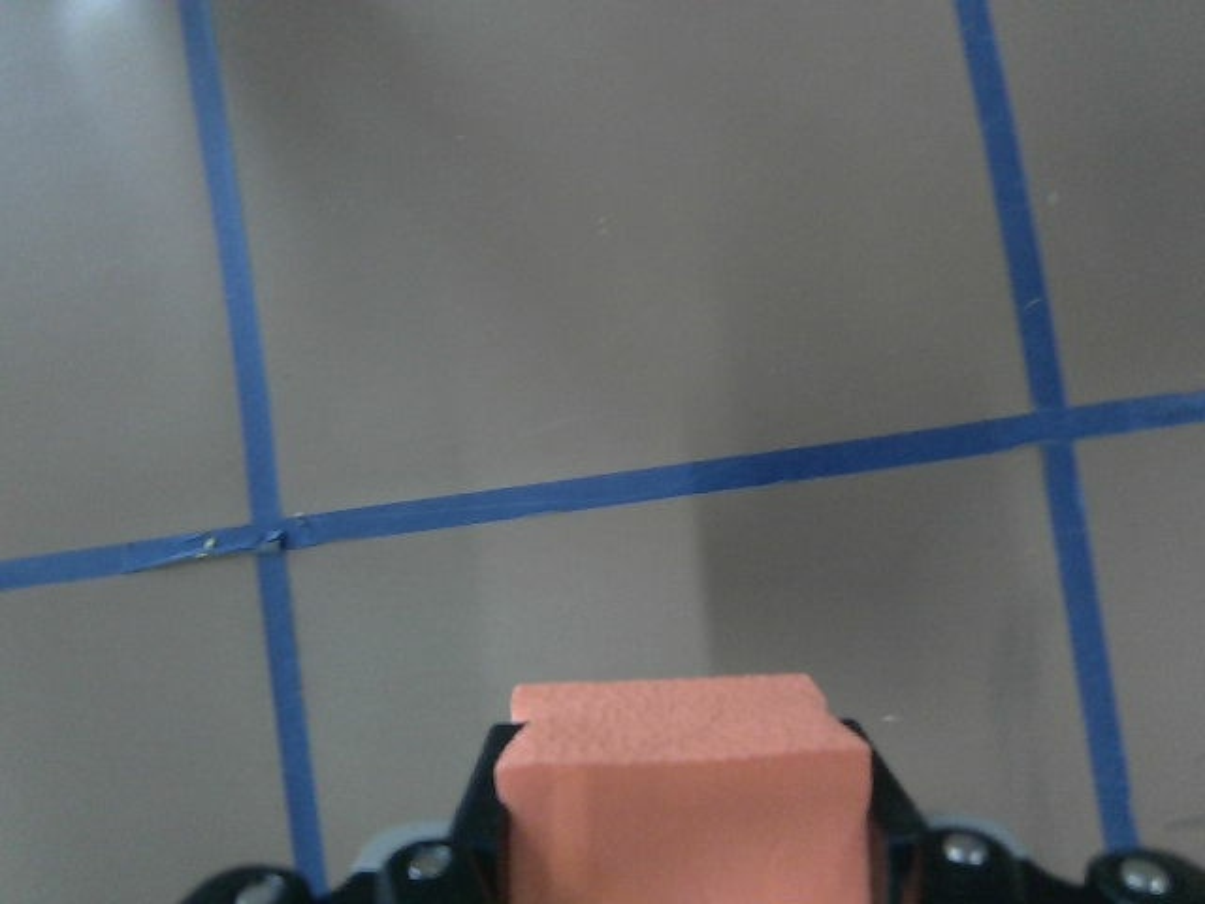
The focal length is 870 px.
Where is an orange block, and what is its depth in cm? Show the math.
Location: (691, 790)
Edges: (498, 789), (868, 789)
Size in pixels = 868 - 498 = 370 px
True size ≈ 5.5 cm
Depth = focal length · true size / size in pixels = 870 · 5.5 / 370 = 12.9 cm
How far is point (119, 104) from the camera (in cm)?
28.6
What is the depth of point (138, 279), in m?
0.283
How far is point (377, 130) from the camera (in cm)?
27.7
